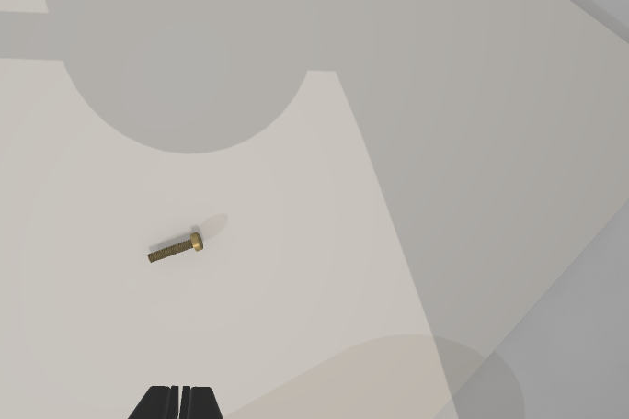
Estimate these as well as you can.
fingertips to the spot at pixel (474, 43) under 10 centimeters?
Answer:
no
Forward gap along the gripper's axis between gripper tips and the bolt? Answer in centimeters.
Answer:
The bolt is 8.9 centimeters ahead.
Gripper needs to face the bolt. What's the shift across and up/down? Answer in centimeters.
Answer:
0.9 centimeters to the left and 0.2 centimeters up, roughly.
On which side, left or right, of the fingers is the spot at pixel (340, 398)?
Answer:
Right for the spot at pixel (340, 398).
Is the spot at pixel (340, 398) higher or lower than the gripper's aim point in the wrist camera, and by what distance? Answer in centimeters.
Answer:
7.5 centimeters down in the tool frame.
